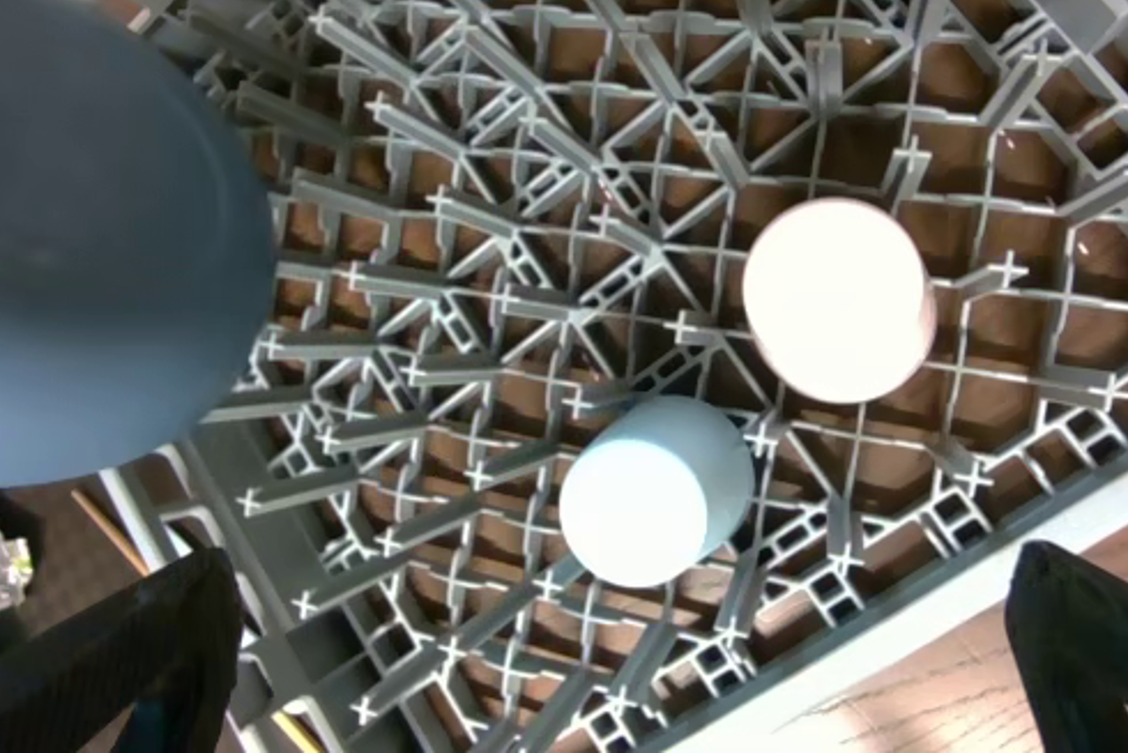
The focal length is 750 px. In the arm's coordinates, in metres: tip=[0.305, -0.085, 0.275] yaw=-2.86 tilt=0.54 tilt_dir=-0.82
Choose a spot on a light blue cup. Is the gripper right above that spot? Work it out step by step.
Light blue cup: at (659, 484)
Spot straight below the gripper: (765, 451)
Error right in the image ≈ -0.038 m
Error up in the image ≈ -0.011 m
Image right, in the arm's axes = (cos(yaw), sin(yaw)) = (cos(-2.86), sin(-2.86)) = (-0.961, -0.278)
Image up, in the arm's axes = (-sin(yaw), cos(yaw)) = (0.278, -0.961)
Move = error right × image right + error up × image up = -0.038 × (-0.961, -0.278) + (-0.011) × (0.278, -0.961) = (0.033, 0.021) m
Goal = tip + move = (0.305, -0.085) + (0.033, 0.021) = (0.338, -0.064) m
Distance to move = √(0.033² + 0.021²) = 0.039 m
Lined up (within 0.02 m)? 0.039 ≥ 0.02, so no
